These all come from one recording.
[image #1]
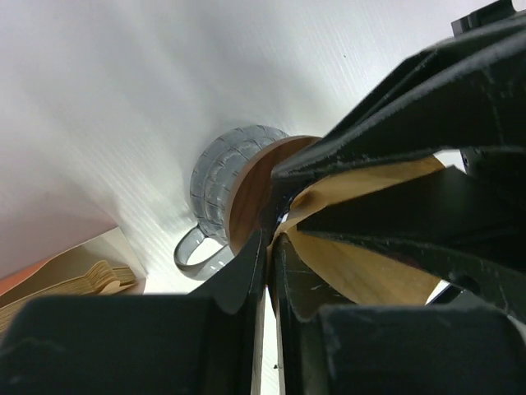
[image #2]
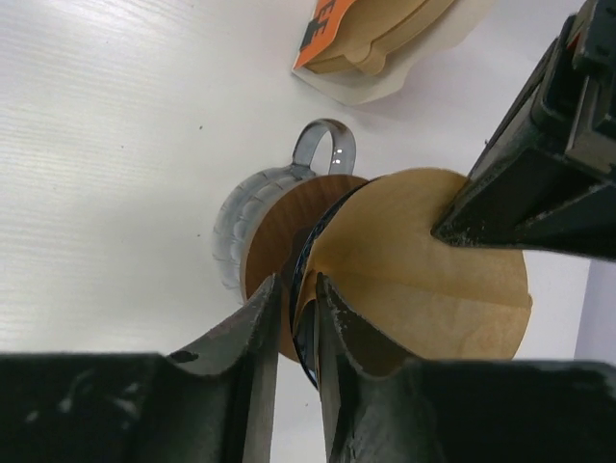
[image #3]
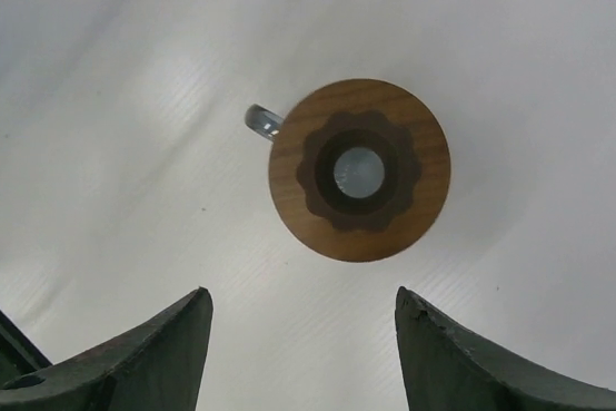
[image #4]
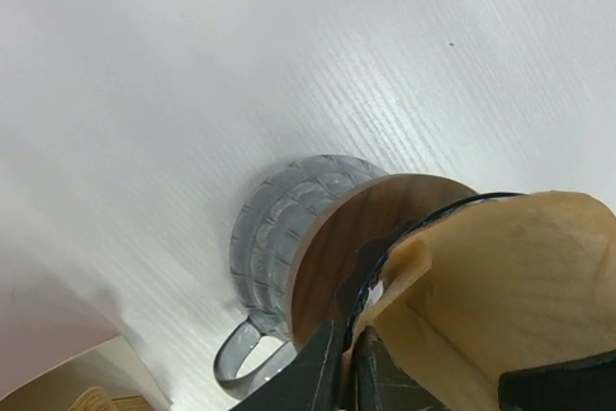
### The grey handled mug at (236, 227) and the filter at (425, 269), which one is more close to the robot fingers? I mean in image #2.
filter

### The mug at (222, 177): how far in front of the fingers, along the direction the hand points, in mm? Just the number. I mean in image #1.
82

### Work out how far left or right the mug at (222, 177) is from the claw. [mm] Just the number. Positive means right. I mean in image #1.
-35

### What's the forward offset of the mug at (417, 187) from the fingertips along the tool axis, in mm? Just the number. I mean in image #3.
93

